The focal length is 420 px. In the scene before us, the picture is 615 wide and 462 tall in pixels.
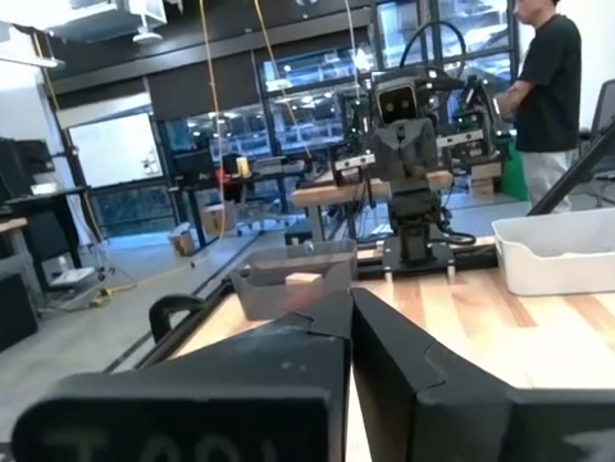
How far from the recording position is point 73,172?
14.824 feet

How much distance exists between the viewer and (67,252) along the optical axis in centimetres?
398.6

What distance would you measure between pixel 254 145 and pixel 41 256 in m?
2.293

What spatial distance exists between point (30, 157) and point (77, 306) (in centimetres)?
166.9

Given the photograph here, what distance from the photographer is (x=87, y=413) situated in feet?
0.116

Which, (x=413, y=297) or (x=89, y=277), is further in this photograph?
(x=89, y=277)

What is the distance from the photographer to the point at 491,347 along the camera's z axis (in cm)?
48.0

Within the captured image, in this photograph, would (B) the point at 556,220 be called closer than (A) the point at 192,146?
Yes

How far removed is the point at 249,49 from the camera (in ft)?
14.255

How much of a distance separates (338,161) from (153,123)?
4439 mm

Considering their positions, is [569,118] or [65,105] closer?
[569,118]

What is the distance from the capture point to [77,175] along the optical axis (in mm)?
4548

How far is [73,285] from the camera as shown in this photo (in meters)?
3.918

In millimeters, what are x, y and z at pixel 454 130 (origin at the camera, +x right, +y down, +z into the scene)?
(175, -120, 497)

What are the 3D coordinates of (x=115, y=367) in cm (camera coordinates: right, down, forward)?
(-114.1, 81.2, 244.8)

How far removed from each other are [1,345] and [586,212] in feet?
12.101

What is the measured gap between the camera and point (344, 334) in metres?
0.078
